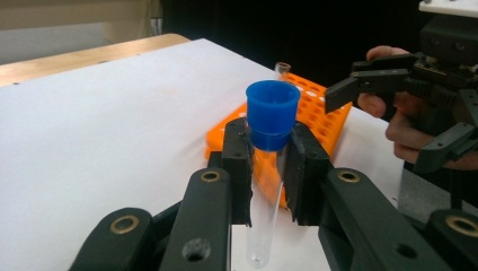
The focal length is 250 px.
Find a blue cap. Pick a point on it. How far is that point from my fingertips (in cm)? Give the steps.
Where the fingertips would meet: pixel (260, 139), depth ≈ 11.2 cm
Blue cap: pixel (273, 95), depth ≈ 9.4 cm
Forward = object depth - fingertip depth = 9.4 - 11.2 = -1.8 cm
Right of the fingertips ≈ 0.3 cm
Down from the fingertips ≈ -1.7 cm
Straight-line distance = √(forward² + right² + down²) = √((-1.8)² + 0.3² + (-1.7)²) = 2.5 cm
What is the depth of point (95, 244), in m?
0.052
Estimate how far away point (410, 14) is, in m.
0.804
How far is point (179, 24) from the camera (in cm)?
139.3
